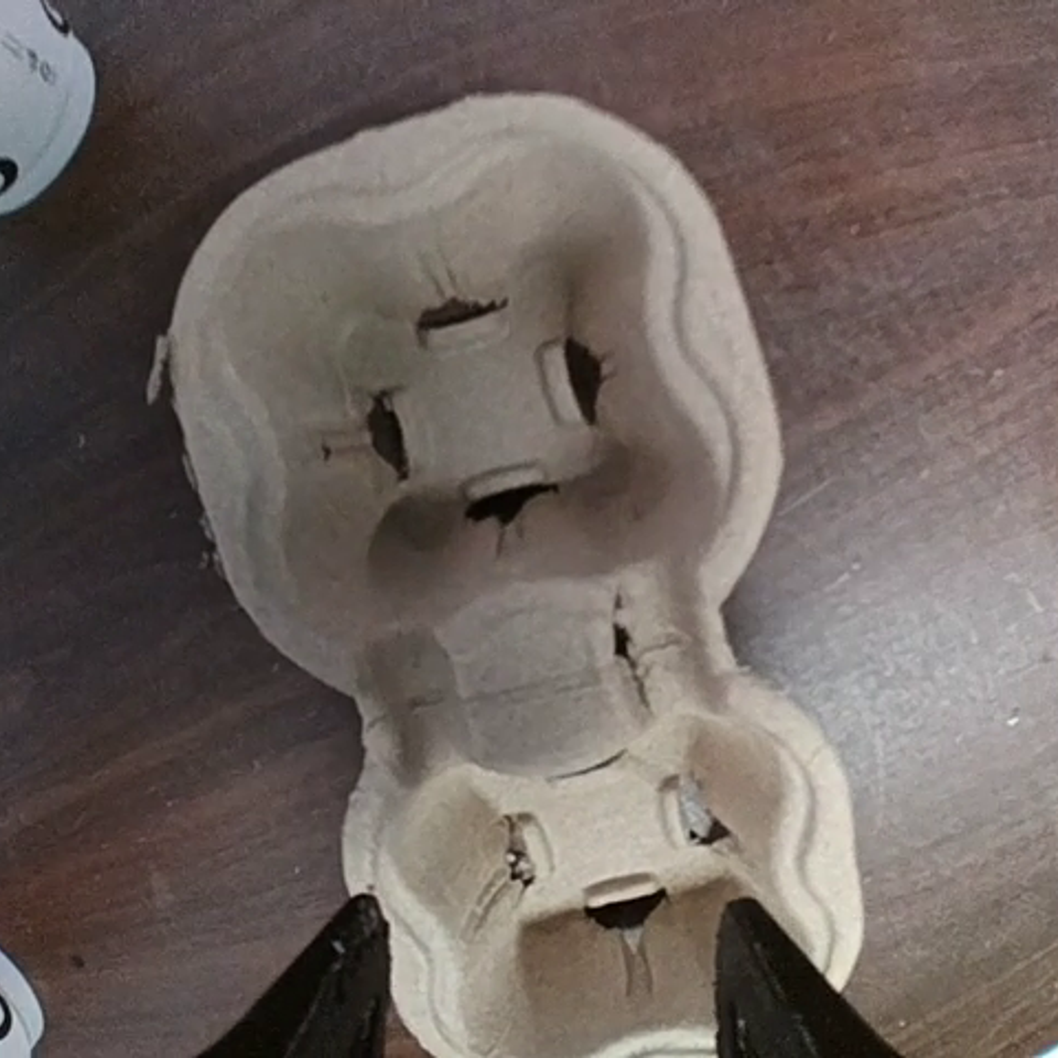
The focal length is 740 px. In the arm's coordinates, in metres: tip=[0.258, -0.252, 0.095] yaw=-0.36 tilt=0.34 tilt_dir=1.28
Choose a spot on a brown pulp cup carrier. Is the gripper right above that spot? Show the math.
Brown pulp cup carrier: at (474, 395)
Going straight down, the gripper lands at: (564, 736)
Offset right in the picture ≈ -0.020 m
Offset up in the picture ≈ 0.082 m
Picture right, in the arm's axes = (cos(yaw), sin(yaw)) = (cos(-0.36), sin(-0.36)) = (0.936, -0.352)
Picture up, in the arm's axes = (-sin(yaw), cos(yaw)) = (0.352, 0.936)
Move = offset right * picture right + offset up * picture up = -0.020 * (0.936, -0.352) + 0.082 * (0.352, 0.936) = (0.010, 0.084) m
Target = tip + move = (0.258, -0.252) + (0.010, 0.084) = (0.268, -0.168) m
Distance to move = sqrt(0.010^2 + 0.084^2) = 0.085 m
Lined up (within 0.02 m)? 0.085 >= 0.02, so no
